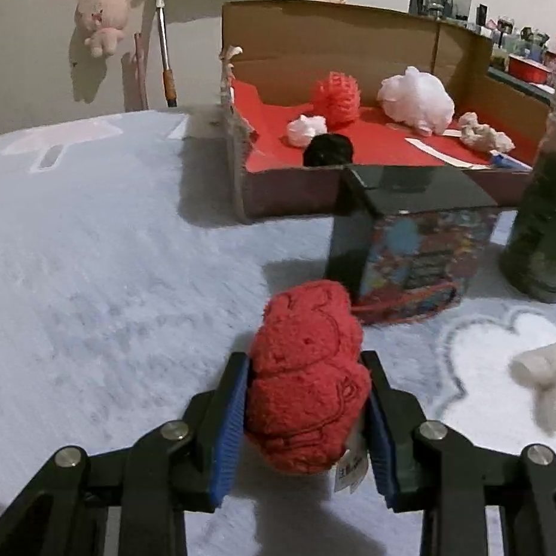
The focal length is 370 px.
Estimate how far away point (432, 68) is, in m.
0.43
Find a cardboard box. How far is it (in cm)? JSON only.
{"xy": [289, 41], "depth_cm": 37.8}
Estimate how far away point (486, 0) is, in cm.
109.9
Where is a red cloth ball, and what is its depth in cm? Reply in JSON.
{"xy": [309, 387], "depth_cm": 9.6}
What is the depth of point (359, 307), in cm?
16.6
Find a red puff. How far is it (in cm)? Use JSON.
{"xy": [336, 95], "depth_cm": 34.0}
